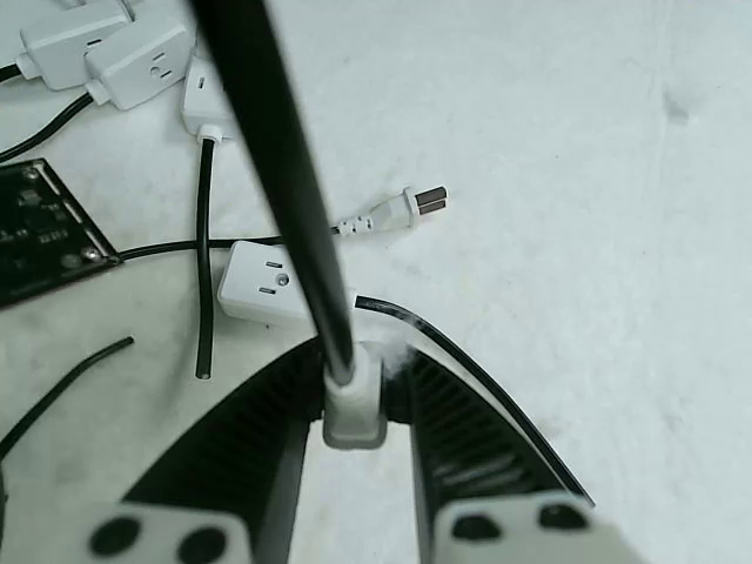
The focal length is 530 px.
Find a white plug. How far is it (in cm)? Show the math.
Location: (354, 411)
Opposite edges: (324, 395), (381, 395)
Span in pixels = 381 - 324 = 57 px
Physical span ≈ 1.2 cm
Depth = focal length * physical span / span in pixels = 530 * 1.2 / 57 = 11.2 cm
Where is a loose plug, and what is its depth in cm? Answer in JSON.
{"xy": [404, 209], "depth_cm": 24.1}
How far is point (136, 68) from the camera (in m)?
0.250
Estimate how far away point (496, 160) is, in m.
0.274
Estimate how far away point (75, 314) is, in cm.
22.4
